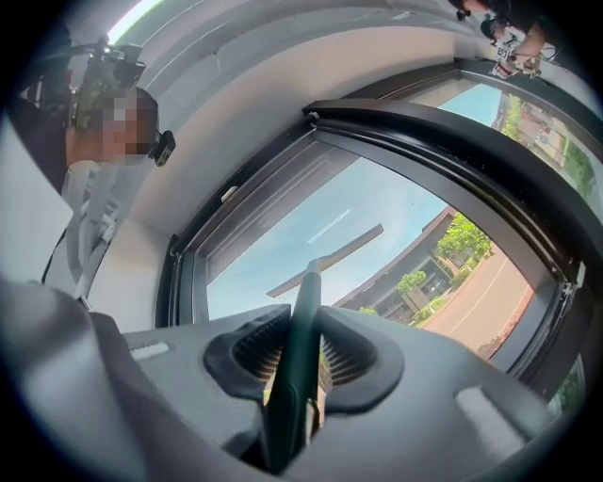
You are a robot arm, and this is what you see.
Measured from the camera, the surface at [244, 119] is 41.6 cm away.
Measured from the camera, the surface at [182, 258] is 49.8 cm away.
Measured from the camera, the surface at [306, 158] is 52.2 cm away.
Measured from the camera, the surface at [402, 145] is 20.5 cm away.
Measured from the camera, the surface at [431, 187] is 20.4 cm away.
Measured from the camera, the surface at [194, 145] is 39.5 cm away.
